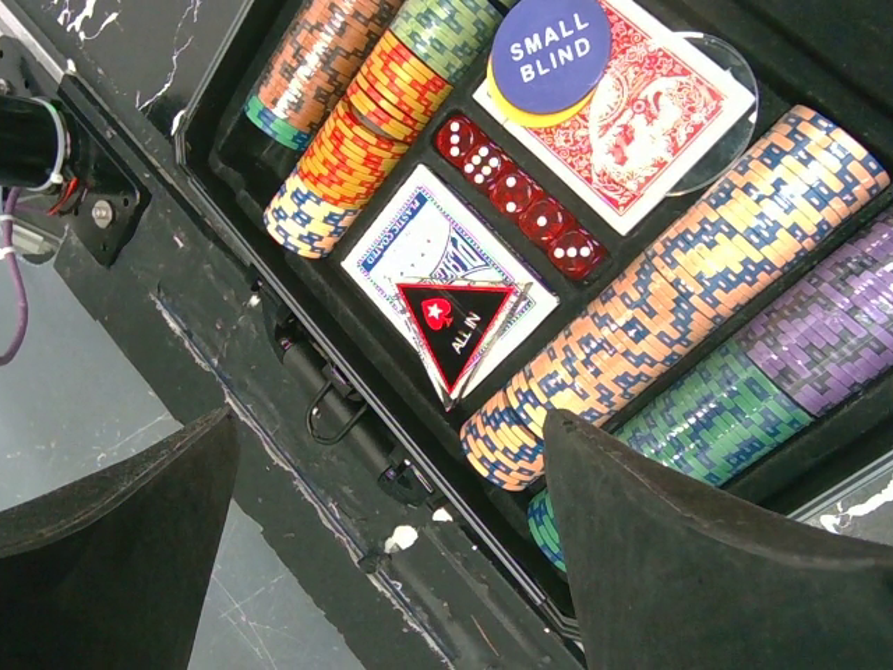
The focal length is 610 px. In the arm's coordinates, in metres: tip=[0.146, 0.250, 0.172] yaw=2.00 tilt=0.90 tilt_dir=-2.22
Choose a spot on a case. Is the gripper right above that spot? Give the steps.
Case: pixel (876, 62)
Spot straight below the gripper: (533, 359)
Error right in the picture ≈ 0.105 m
Error up in the picture ≈ 0.096 m
Picture right, in the arm's axes = (cos(yaw), sin(yaw)) = (cos(2.00), sin(2.00)) = (-0.416, 0.909)
Picture up, in the arm's axes = (-sin(yaw), cos(yaw)) = (-0.909, -0.416)
Move = error right * picture right + error up * picture up = 0.105 * (-0.416, 0.909) + 0.096 * (-0.909, -0.416) = (-0.131, 0.056) m
Target = tip + move = (0.146, 0.250) + (-0.131, 0.056) = (0.015, 0.306) m
Length of the move = sqrt((-0.131)^2 + 0.056^2) = 0.142 m
Lined up (within 0.02 m)? 0.142 >= 0.02, so no
